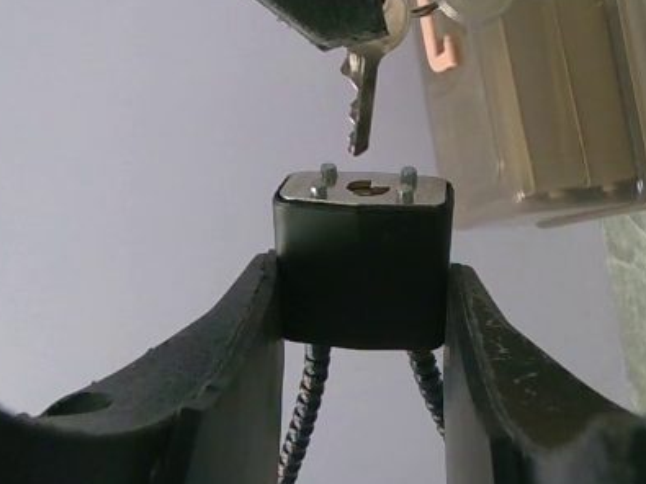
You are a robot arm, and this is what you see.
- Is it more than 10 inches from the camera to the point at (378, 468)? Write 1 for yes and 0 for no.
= 1
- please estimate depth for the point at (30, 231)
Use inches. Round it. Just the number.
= 29
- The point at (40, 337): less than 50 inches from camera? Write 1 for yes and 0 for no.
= 1
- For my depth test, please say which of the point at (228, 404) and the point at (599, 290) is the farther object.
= point at (599, 290)
